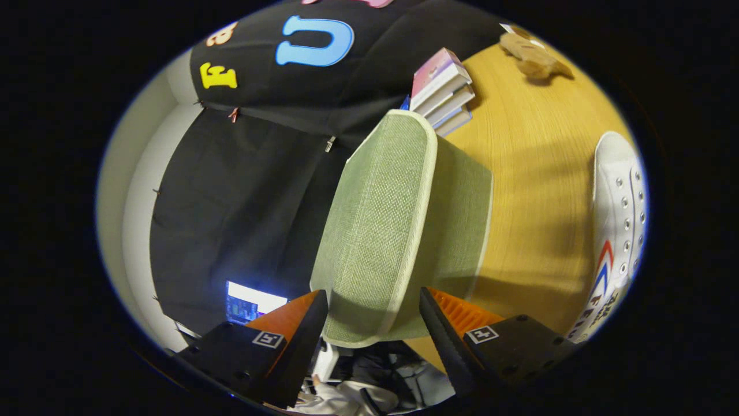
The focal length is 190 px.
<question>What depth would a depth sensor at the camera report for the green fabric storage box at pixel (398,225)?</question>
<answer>That's 14.2 cm.</answer>
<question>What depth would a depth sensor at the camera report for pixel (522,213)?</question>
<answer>That's 17.1 cm.</answer>
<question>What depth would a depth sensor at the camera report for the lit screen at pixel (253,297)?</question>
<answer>That's 68.1 cm.</answer>
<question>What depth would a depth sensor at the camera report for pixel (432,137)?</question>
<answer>That's 15.1 cm.</answer>
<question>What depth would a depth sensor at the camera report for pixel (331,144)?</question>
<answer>That's 102.1 cm.</answer>
